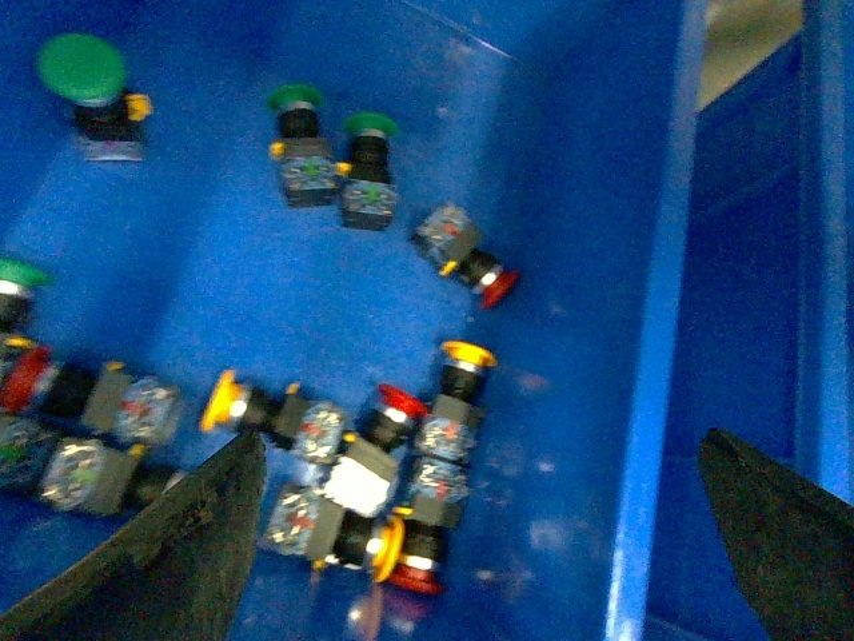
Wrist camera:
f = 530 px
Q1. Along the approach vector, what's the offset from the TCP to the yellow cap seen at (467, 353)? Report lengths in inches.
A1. 8.6 in

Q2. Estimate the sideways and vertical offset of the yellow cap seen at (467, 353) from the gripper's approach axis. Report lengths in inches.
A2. Right 0.7 in and down 4.7 in

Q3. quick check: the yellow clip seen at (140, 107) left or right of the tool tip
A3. Left

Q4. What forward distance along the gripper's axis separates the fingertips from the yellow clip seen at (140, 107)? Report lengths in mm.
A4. 259 mm

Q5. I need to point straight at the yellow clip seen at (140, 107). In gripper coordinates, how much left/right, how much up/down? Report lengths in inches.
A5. Left 7.0 in and up 1.0 in

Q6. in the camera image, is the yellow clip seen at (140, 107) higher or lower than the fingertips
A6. Higher

